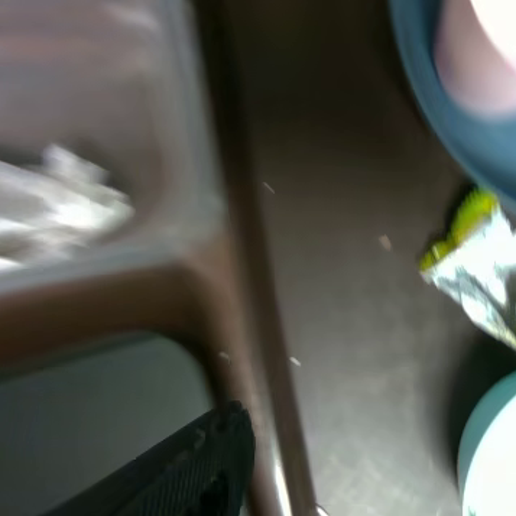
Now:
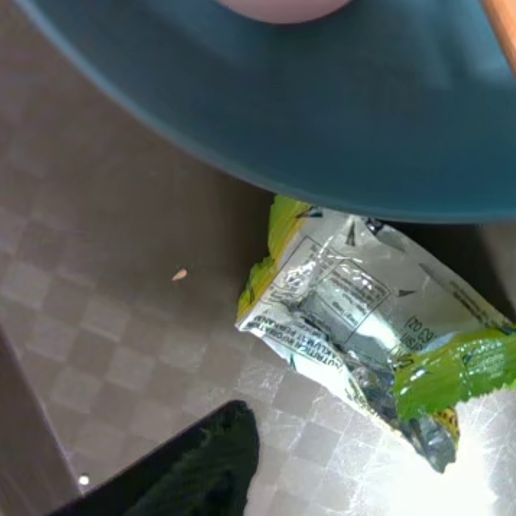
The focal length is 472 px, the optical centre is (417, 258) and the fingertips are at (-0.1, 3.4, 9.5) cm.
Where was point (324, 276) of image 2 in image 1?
[479, 253]
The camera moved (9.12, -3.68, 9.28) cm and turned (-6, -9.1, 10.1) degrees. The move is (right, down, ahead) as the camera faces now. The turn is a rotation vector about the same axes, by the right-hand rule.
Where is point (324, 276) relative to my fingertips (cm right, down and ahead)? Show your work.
Same point in image 1: (479, 253)
Lens distortion: small
Without the rotation = (479, 253) rotated by (6, 9.1, -10.1) degrees = (552, 184)
Parallax in x = 552 − 324 = 228 px
Pixels from centre = 552 − 417 = 135 px
Depth = (focal length × move right − pixels from centre × move ahead) / parallax = (472 × 9.12 − 135 × 9.28) / 228 = (4304.64 − 1252.8) / 228 = 3051.84 / 228 = 13.4 cm
Right of the camera = (x − centre x) × depth / focal length = (324 − 417) × 13.4 / 472 = -2.6 cm
Down from the camera = (y − centre y) × depth / focal length = (276 − 258) × 13.4 / 472 = 0.5 cm
Offset = (right, down, depth) − fingertips = (-2.6, 0.5, 13.4) − (-0.1, 3.4, 9.5) = (-2.5, -2.9, 3.9) cm
If I closed now, would that point be between the fingertips? no
